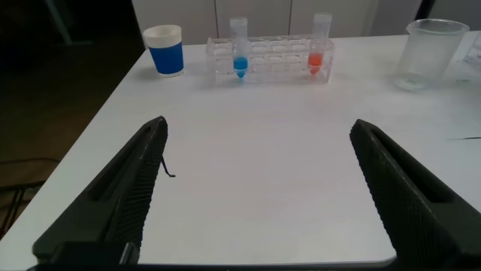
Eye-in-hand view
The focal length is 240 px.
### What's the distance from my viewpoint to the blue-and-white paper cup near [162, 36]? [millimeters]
471 mm

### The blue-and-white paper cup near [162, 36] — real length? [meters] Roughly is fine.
0.11 m

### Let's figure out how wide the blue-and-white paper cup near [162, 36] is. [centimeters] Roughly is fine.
7 cm

